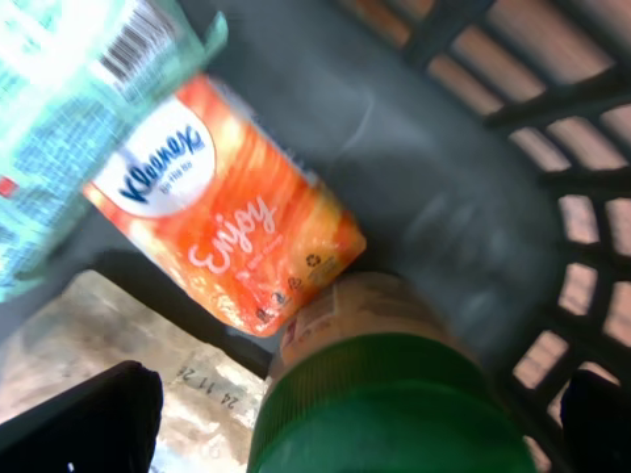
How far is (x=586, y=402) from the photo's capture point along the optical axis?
0.081 m

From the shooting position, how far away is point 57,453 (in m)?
0.072

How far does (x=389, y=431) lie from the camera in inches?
2.99

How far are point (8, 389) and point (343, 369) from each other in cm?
11.9

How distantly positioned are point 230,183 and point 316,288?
0.044 meters

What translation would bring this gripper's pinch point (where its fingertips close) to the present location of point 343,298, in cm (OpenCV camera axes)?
(0.0, -1.5, 3.8)

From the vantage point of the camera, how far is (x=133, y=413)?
0.094m

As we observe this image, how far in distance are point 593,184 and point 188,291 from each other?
0.130m

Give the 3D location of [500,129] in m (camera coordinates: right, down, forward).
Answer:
(0.061, -0.035, 0.134)

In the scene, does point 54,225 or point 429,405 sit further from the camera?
point 54,225

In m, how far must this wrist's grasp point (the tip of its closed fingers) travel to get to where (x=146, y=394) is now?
0.047

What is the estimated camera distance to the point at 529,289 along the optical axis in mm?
159

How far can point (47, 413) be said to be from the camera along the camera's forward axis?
73mm

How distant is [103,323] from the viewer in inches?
5.99

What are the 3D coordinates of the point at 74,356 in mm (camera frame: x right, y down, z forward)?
(-79, 40, 148)

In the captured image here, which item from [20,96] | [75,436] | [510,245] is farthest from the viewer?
[510,245]

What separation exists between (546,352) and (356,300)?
7.2 cm

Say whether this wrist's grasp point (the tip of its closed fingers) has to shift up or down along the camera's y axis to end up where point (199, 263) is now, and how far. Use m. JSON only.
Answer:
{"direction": "up", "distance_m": 0.025}

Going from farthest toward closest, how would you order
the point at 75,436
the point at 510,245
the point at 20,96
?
the point at 510,245 → the point at 20,96 → the point at 75,436

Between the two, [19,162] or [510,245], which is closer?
[19,162]

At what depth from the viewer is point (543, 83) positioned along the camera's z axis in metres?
0.095

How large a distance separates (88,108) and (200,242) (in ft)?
0.169

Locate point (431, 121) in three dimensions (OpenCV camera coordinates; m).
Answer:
(0.042, -0.041, 0.149)

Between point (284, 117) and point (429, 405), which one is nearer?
point (429, 405)

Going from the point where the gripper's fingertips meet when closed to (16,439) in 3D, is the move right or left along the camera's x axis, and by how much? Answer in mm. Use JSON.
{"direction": "left", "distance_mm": 52}

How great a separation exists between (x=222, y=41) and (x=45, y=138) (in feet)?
0.205

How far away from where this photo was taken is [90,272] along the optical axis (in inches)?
6.39
